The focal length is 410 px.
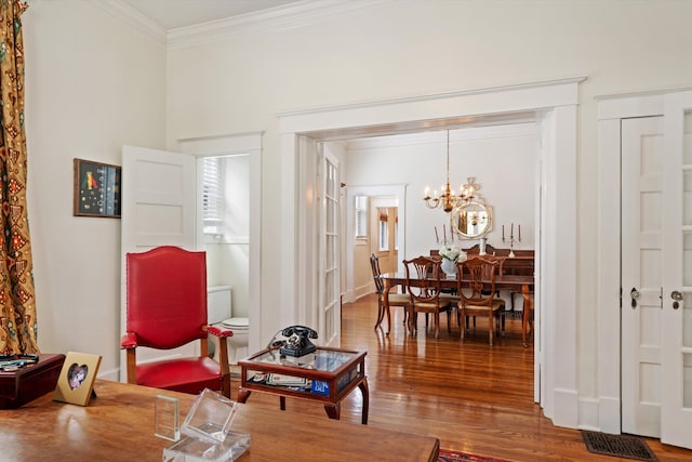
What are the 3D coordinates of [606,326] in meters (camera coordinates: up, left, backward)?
(-0.60, -1.65, -2.63)

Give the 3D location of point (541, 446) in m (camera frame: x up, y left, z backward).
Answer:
(-1.27, -1.15, -2.45)

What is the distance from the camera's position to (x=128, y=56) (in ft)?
11.4

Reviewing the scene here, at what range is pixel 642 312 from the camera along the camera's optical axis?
2.57m

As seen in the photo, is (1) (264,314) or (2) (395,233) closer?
(1) (264,314)

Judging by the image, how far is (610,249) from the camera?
103 inches

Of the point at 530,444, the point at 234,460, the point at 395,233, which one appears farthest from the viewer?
the point at 395,233

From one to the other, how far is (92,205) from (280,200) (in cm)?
143

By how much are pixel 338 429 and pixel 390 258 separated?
10.4m

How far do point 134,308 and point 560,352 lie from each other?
2732mm

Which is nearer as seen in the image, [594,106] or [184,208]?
[594,106]

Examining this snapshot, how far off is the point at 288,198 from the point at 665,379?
2.79m

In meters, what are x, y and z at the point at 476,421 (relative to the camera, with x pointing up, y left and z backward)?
(-1.29, -0.88, -2.80)

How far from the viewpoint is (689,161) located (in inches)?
97.1

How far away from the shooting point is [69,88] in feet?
9.90

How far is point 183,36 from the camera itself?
373 cm

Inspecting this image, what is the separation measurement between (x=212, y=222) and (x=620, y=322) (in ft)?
12.6

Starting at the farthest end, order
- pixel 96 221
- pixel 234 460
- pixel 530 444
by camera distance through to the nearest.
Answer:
pixel 96 221
pixel 530 444
pixel 234 460

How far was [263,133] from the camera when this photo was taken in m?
3.54

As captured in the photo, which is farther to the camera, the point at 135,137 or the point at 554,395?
the point at 135,137

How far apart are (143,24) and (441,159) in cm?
537

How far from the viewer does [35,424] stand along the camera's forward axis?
128 centimetres

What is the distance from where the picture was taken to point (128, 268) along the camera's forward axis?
2607 mm
